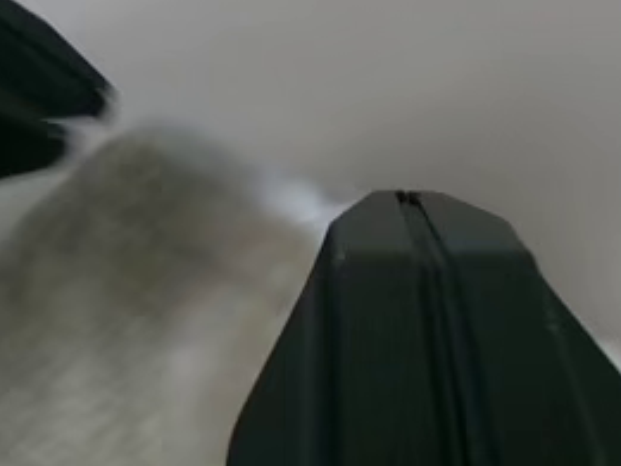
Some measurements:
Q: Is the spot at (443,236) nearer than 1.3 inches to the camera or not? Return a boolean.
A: False
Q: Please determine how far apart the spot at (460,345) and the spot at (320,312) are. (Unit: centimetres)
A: 1.1
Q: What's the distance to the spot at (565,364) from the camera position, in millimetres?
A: 68
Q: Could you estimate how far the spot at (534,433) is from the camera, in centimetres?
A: 6.3
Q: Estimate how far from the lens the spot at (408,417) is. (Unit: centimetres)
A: 6.3
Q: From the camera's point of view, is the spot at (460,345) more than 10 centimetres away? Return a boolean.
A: False
